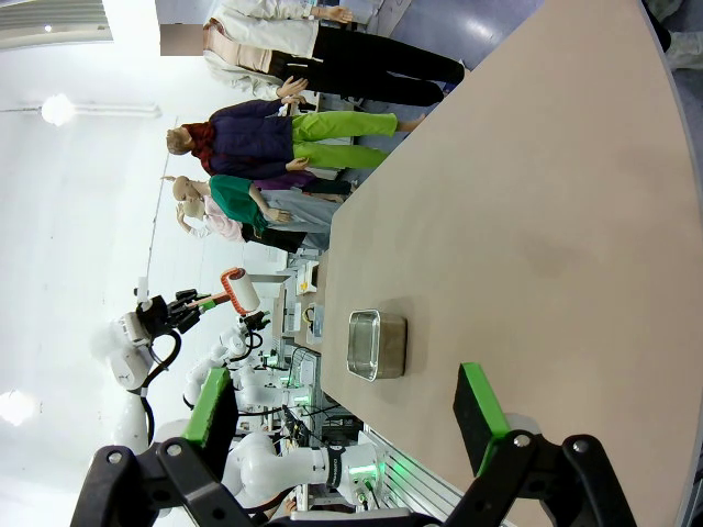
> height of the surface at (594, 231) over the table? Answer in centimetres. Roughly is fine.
0cm
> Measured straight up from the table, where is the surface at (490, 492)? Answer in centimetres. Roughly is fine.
23cm
